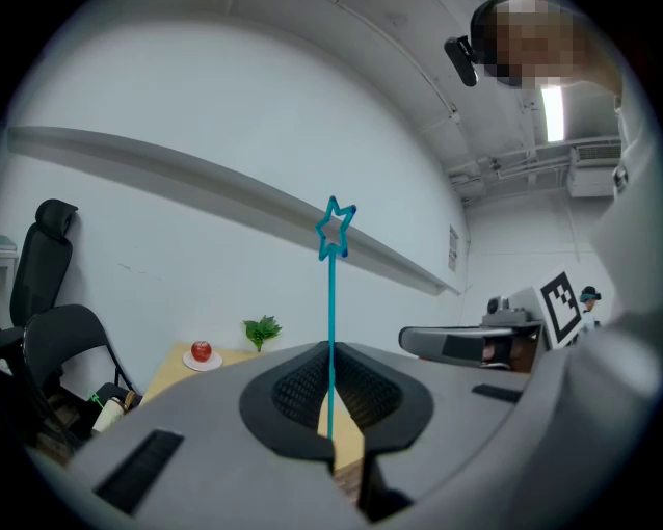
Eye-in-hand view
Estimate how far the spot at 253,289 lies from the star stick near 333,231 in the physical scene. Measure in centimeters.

approx. 57.3 centimetres

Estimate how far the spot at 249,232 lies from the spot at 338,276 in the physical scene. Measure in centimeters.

approx. 57.6 centimetres

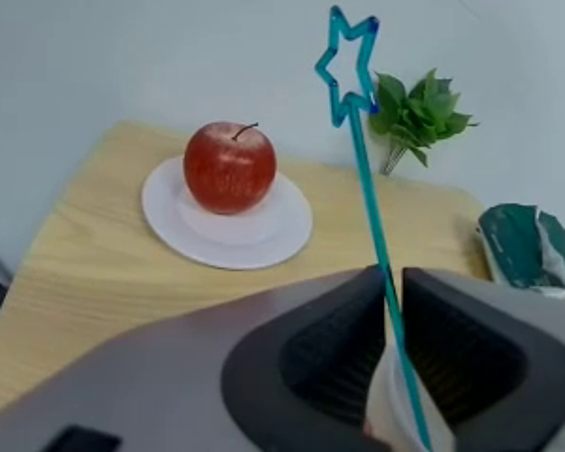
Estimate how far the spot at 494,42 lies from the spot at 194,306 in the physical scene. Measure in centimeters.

approx. 55.0 centimetres

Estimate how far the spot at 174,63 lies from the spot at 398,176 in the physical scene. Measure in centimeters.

approx. 39.9 centimetres

